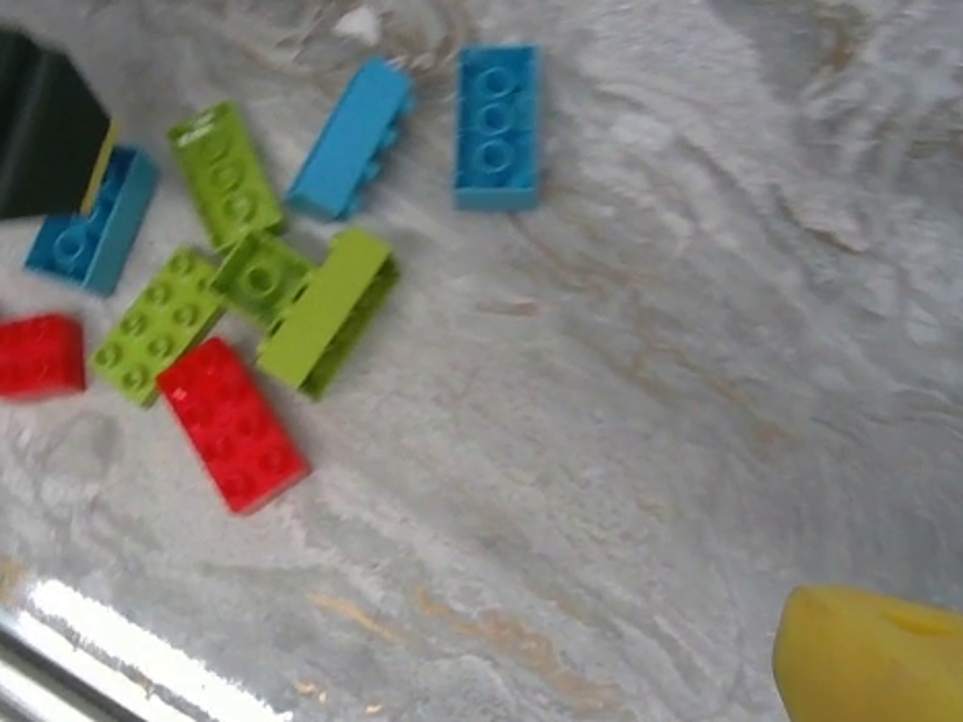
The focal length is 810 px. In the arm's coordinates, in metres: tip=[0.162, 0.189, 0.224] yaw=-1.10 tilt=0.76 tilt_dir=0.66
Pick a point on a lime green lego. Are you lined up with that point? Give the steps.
Lime green lego: pixel (304, 349)
Spot straight below the gripper: (488, 595)
Offset right in the picture ≈ -0.061 m
Offset up in the picture ≈ 0.088 m
Picture right, in the arm's axes = (cos(yaw), sin(yaw)) = (cos(-1.10), sin(-1.10)) = (0.454, -0.891)
Picture up, in the arm's axes = (-sin(yaw), cos(yaw)) = (0.891, 0.454)
Move = offset right × picture right + offset up × picture up = -0.061 × (0.454, -0.891) + 0.088 × (0.891, 0.454) = (0.051, 0.094) m
New position = tip + move = (0.162, 0.189) + (0.051, 0.094) = (0.213, 0.283) m
Distance to move = √(0.051² + 0.094²) = 0.107 m
Lined up (within 0.02 m)? 0.107 ≥ 0.02, so no
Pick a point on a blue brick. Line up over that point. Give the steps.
Blue brick: pixel (79, 248)
Spot straight below the gripper: (488, 595)
Offset right in the picture ≈ -0.159 m
Offset up in the picture ≈ 0.140 m
Picture right, in the arm's axes = (cos(yaw), sin(yaw)) = (cos(-1.10), sin(-1.10)) = (0.454, -0.891)
Picture up, in the arm's axes = (-sin(yaw), cos(yaw)) = (0.891, 0.454)
Move = offset right × picture right + offset up × picture up = -0.159 × (0.454, -0.891) + 0.140 × (0.891, 0.454) = (0.053, 0.205) m
New position = tip + move = (0.162, 0.189) + (0.053, 0.205) = (0.215, 0.394) m
Distance to move = √(0.053² + 0.205²) = 0.212 m
Already lined up (within 0.02 m)? 0.212 ≥ 0.02, so no
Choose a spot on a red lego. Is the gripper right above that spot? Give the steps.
Red lego: pixel (250, 454)
Spot straight below the gripper: (488, 595)
Offset right in the picture ≈ -0.084 m
Offset up in the picture ≈ 0.053 m
Picture right, in the arm's axes = (cos(yaw), sin(yaw)) = (cos(-1.10), sin(-1.10)) = (0.454, -0.891)
Picture up, in the arm's axes = (-sin(yaw), cos(yaw)) = (0.891, 0.454)
Move = offset right × picture right + offset up × picture up = -0.084 × (0.454, -0.891) + 0.053 × (0.891, 0.454) = (0.009, 0.099) m
New position = tip + move = (0.162, 0.189) + (0.009, 0.099) = (0.171, 0.288) m
Distance to move = √(0.009² + 0.099²) = 0.099 m
Lined up (within 0.02 m)? 0.099 ≥ 0.02, so no
